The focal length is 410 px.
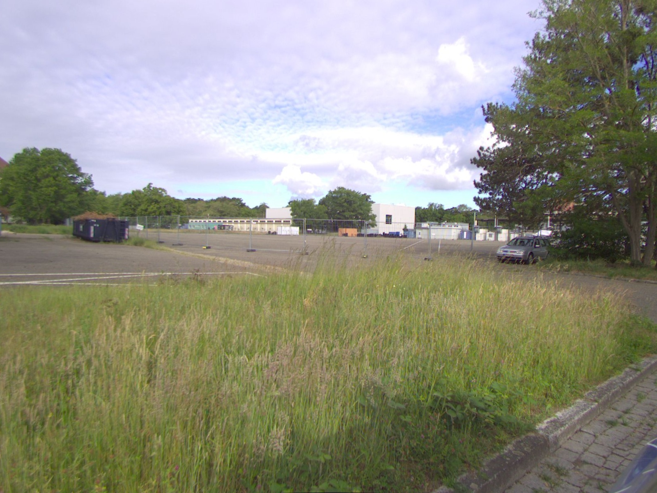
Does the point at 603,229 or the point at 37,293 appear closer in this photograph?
the point at 37,293

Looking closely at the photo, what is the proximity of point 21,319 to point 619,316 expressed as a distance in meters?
7.60

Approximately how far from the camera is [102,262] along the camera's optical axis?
13.2 m

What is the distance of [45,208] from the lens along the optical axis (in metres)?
64.4

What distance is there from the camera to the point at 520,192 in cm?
2596

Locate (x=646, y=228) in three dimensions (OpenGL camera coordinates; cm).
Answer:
(1492, 80, -1894)

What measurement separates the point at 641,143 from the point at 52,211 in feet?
263

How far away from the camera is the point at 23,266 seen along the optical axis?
10.9 m

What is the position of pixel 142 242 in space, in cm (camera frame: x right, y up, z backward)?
(-1221, 28, -2690)

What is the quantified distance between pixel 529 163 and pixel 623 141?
960cm

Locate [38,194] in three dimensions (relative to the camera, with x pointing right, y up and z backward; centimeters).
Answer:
(-4401, 763, -6217)

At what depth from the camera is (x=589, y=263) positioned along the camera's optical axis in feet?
56.8

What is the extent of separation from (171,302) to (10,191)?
7413 cm

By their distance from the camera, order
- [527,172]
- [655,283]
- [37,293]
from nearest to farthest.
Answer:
1. [37,293]
2. [655,283]
3. [527,172]

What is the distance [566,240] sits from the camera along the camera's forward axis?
66.2 feet

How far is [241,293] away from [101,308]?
214 centimetres

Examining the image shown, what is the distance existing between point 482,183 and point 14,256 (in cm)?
2675

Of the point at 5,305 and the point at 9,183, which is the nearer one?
the point at 5,305

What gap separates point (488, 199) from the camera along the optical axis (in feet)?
85.9

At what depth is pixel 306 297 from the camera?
233 inches

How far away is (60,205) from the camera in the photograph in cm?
6560

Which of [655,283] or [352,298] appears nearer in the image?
[352,298]

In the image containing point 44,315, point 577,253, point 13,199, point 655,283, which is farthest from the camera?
point 13,199
